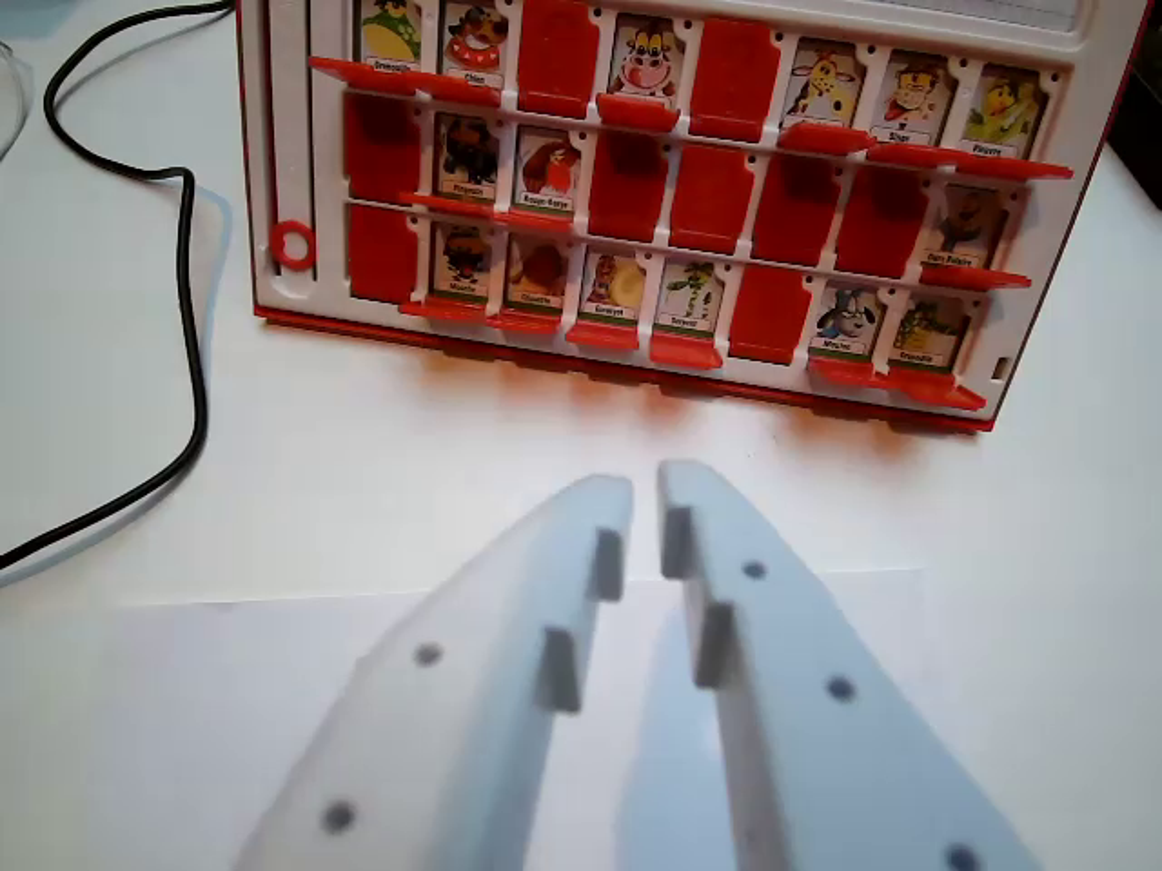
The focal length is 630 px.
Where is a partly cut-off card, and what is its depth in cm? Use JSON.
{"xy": [914, 100], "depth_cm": 22.1}
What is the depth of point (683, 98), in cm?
22.4
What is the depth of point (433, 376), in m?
0.267
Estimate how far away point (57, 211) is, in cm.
30.0
